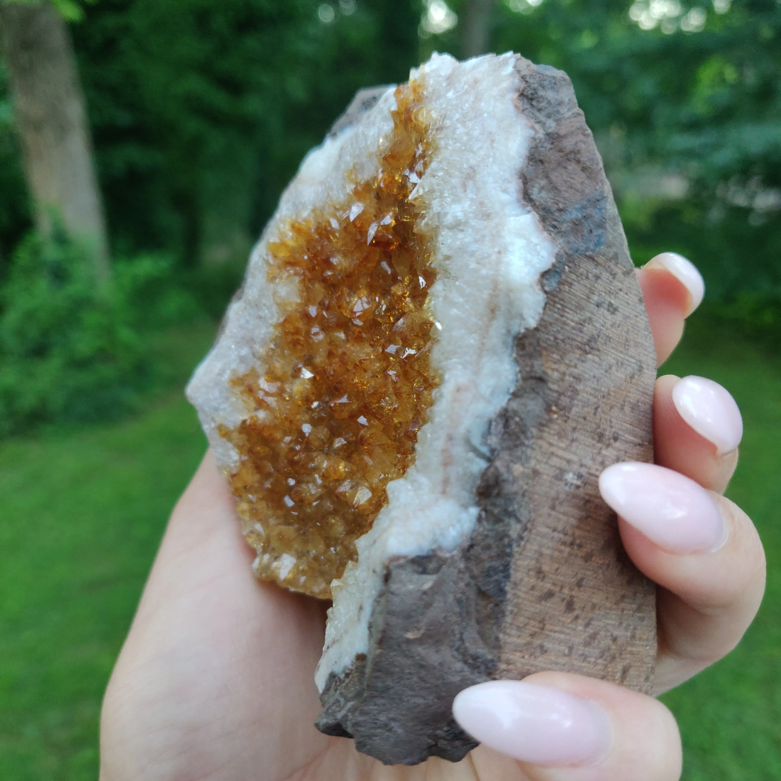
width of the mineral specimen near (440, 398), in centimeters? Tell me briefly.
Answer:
In reality, the mineral specimen near (440, 398) is 5.8 cm wide.
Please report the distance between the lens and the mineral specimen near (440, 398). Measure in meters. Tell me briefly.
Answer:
The z-distance from the camera to the mineral specimen near (440, 398) is 0.122 m.
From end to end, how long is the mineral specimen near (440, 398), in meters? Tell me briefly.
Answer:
The object referred to as the mineral specimen near (440, 398) is roughly 0.088 m long.
